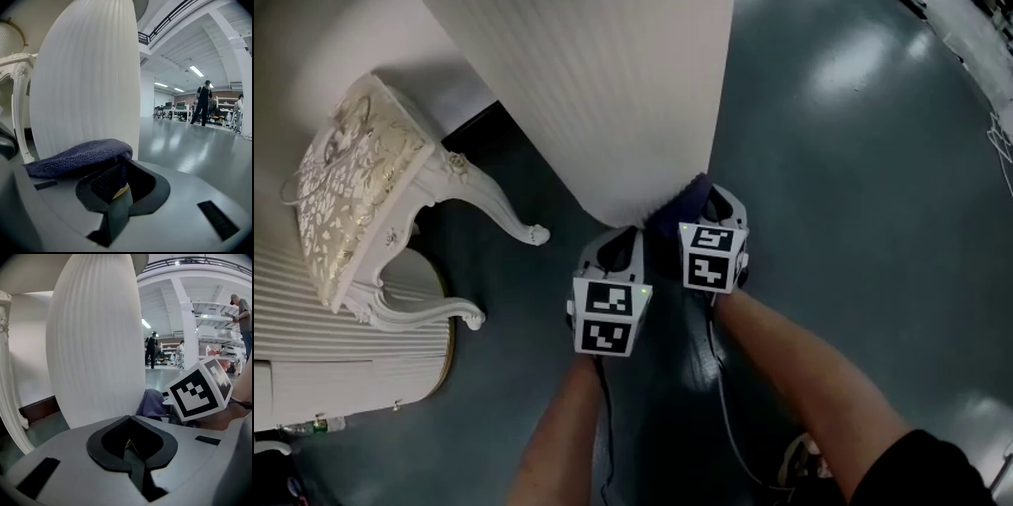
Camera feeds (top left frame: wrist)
Question: Say which is nearer to the lens: point (144, 76) or point (169, 108).
Answer: Going with point (144, 76).

Question: Give the depth of point (177, 63) relative to the camera. Use m. A rough figure will do.
Answer: 2.5 meters.

Question: Tell me how far into the scene point (175, 63) sits, measured from the camera. Use m. A rough figure will do.
Answer: Looks like 2.5 meters.

Question: Along the viewing direction, how far away is point (165, 77), in m? A rough figure will do.
Answer: Depth: 4.1 meters.

